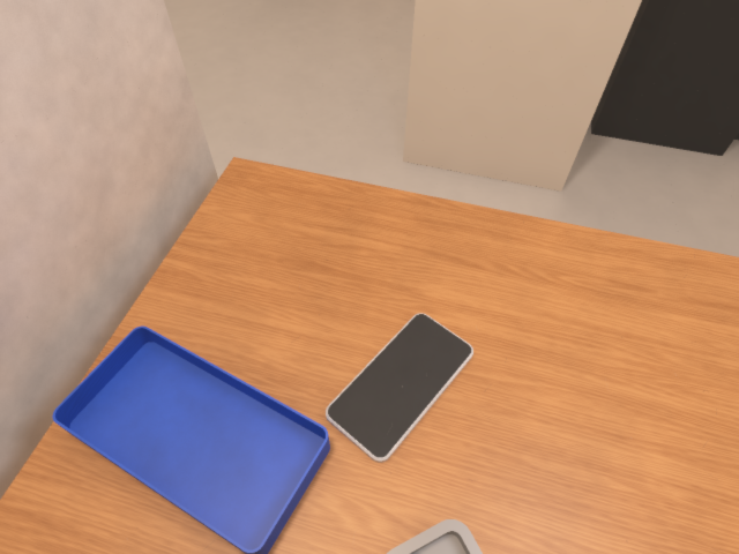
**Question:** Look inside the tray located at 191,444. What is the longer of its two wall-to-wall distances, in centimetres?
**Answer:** 20.5

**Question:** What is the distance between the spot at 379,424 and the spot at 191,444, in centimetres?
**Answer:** 15.9

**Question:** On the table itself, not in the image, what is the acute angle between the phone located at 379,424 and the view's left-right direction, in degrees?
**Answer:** 49

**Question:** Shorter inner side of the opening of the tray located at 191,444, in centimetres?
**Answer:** 9.9

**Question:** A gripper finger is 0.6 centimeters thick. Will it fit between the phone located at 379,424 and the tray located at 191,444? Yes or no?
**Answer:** Yes.

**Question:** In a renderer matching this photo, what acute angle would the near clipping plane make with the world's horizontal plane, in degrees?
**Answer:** 37

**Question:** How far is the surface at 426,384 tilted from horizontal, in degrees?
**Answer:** 0

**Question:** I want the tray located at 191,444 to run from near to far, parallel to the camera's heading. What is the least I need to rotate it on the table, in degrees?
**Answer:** 62

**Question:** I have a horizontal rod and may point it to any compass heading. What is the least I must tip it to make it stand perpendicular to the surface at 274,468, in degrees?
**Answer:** 90

